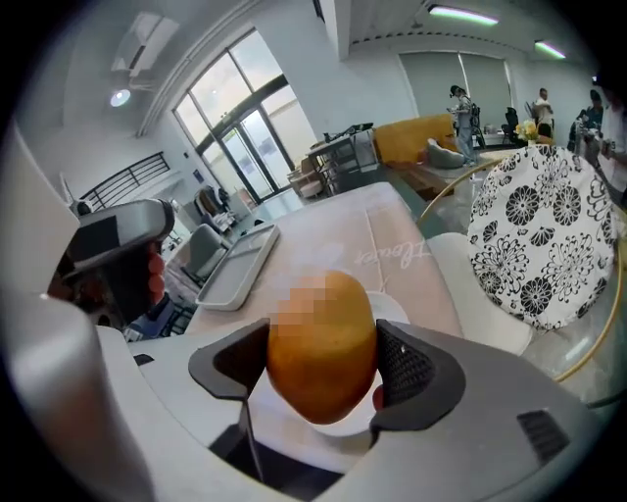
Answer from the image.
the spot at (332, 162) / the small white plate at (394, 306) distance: 254.2 cm.
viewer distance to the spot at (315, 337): 6.6 cm.
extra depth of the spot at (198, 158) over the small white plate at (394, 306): 312.5 cm.
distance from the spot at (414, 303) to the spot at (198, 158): 563.3 cm.
